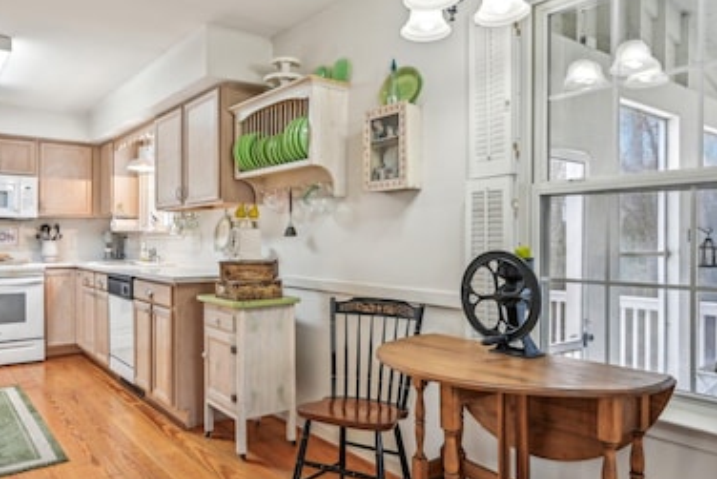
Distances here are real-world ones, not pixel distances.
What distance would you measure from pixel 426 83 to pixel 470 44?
0.31 metres

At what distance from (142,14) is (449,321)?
8.30ft

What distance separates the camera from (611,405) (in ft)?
5.57

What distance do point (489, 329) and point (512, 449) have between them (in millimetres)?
530

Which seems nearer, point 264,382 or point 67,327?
point 264,382

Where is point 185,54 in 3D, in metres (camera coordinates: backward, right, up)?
(-3.65, -1.20, 1.28)

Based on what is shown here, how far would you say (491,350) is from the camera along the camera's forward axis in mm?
2122

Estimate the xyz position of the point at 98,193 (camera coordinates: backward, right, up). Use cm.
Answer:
(-584, -290, 51)

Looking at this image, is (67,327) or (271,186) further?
(67,327)

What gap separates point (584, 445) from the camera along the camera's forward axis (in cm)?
195

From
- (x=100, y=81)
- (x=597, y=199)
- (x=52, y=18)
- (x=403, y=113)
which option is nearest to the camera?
(x=597, y=199)

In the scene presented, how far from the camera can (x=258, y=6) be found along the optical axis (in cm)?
318

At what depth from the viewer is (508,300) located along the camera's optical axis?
81.3 inches

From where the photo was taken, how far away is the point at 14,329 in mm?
4822

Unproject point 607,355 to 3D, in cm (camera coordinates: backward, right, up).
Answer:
(-224, 91, -43)

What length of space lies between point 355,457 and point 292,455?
34cm

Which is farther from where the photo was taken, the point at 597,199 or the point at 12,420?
the point at 12,420

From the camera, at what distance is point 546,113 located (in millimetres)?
2342

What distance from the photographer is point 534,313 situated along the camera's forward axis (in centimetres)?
204

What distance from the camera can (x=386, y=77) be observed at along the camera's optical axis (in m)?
2.89

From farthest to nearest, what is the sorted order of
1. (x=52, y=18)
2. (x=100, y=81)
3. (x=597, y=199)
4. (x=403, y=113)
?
1. (x=100, y=81)
2. (x=52, y=18)
3. (x=403, y=113)
4. (x=597, y=199)

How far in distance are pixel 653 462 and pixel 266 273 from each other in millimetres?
2038

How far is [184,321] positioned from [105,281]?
4.98ft
